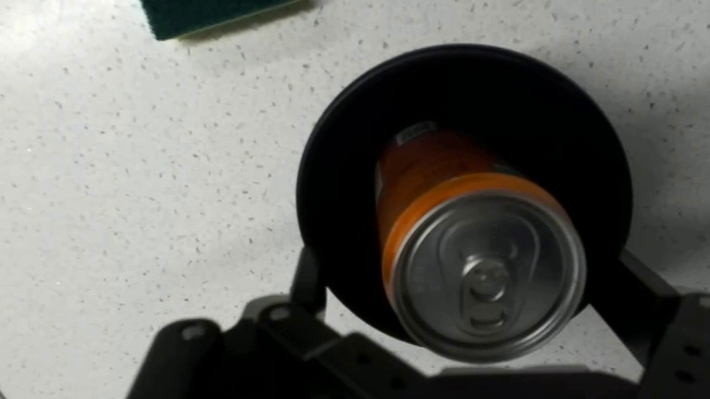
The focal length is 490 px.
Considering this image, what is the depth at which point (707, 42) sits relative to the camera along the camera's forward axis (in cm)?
19.6

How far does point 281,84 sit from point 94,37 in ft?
0.322

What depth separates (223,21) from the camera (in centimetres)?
22.1

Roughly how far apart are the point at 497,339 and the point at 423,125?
0.077 meters

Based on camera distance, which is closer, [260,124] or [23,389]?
[260,124]

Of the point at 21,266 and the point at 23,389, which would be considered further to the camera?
the point at 23,389

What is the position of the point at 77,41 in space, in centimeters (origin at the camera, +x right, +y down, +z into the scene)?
(-13.9, -7.9, 25.1)

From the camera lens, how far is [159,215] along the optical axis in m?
0.279

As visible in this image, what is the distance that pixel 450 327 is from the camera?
13.2 centimetres

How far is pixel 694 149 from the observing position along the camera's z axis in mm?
211

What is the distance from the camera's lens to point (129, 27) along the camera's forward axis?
0.243 m

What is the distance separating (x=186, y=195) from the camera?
0.271 m

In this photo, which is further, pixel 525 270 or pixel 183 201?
pixel 183 201

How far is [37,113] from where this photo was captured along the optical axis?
271 mm

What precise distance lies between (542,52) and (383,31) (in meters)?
0.069

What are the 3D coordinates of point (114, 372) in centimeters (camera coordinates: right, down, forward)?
(-16.2, 11.7, 33.1)

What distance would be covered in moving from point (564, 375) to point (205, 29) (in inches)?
8.42

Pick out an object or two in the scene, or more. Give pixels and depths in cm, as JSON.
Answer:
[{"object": "can", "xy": [489, 280], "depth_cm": 12.6}, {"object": "bowl", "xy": [536, 116], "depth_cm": 16.4}]
